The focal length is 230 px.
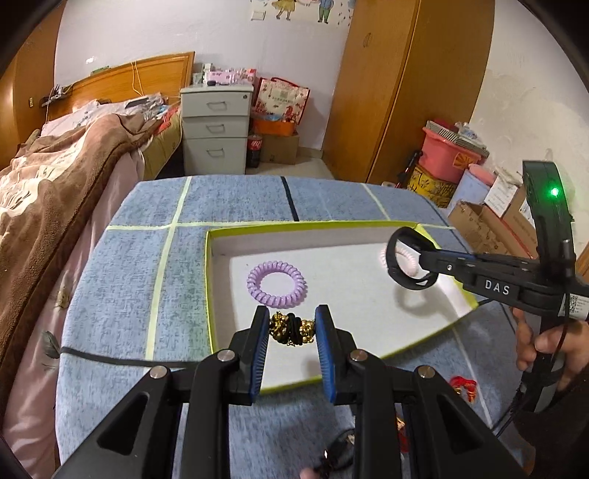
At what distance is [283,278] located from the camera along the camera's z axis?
0.222 metres

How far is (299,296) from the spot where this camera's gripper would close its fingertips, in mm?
74

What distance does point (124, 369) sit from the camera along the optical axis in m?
0.126

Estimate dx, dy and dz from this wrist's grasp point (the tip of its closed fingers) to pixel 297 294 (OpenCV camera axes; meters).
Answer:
(0.006, 0.002, 0.074)

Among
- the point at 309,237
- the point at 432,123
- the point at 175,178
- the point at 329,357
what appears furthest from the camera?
the point at 432,123

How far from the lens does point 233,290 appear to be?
0.664 ft

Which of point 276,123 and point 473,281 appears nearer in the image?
point 473,281

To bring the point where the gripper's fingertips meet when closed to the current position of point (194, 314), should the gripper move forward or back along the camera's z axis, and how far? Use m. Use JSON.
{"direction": "forward", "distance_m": 0.048}

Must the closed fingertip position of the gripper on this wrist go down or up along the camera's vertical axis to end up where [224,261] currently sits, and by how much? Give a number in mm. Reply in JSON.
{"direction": "up", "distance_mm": 27}

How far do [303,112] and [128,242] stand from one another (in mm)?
1515

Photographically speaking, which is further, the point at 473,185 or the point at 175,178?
the point at 473,185

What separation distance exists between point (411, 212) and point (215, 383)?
0.408 m

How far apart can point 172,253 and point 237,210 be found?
0.106 metres

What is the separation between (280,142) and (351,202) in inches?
51.25

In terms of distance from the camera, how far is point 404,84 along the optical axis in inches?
27.79

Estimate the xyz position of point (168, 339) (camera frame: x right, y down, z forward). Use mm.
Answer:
(-100, 70, 157)

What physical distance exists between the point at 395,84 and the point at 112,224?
43.87 inches

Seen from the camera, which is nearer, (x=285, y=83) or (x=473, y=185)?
(x=473, y=185)

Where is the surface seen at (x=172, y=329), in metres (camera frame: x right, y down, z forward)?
(-0.099, 0.063, 0.163)

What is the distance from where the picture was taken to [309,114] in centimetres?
150.2

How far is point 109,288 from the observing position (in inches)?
6.74

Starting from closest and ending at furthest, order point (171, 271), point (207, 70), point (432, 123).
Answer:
point (171, 271) → point (432, 123) → point (207, 70)

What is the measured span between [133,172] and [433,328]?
81.5cm

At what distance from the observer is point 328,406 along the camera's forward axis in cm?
14.3

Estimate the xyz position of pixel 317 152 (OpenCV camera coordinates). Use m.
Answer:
(0.220, -0.841, 1.740)

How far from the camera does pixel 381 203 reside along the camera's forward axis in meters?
0.366

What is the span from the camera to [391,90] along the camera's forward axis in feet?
2.463
